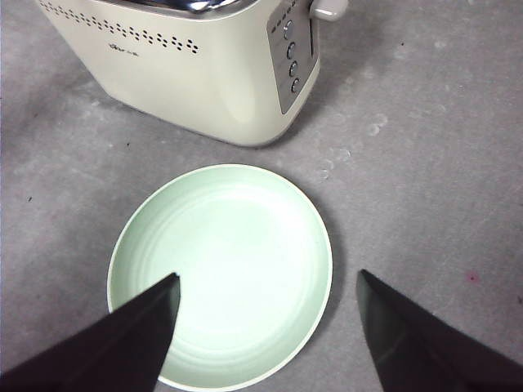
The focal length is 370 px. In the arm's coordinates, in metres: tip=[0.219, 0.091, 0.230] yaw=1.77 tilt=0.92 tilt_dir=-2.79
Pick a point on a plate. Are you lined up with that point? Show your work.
Plate: pixel (220, 274)
Going straight down, the gripper lands at: (316, 361)
Error right in the picture: about -0.083 m
Error up in the picture: about 0.073 m
Picture right, in the arm's axes = (cos(yaw), sin(yaw)) = (cos(1.77), sin(1.77)) = (-0.198, 0.980)
Picture up, in the arm's axes = (-sin(yaw), cos(yaw)) = (-0.980, -0.198)
Move = error right * picture right + error up * picture up = -0.083 * (-0.198, 0.980) + 0.073 * (-0.980, -0.198) = (-0.055, -0.096) m
New position = tip + move = (0.219, 0.091) + (-0.055, -0.096) = (0.164, -0.005) m
Distance to move = sqrt((-0.055)^2 + (-0.096)^2) = 0.111 m
Lined up (within 0.02 m)? 0.111 >= 0.02, so no
